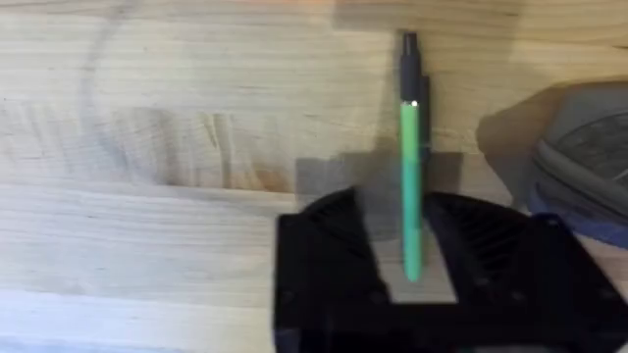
range to the spot at (156,87) = 0.195 m
farther item, the spot at (587,62) vs the spot at (169,277) = the spot at (169,277)
depth of the spot at (226,50) = 0.186 m
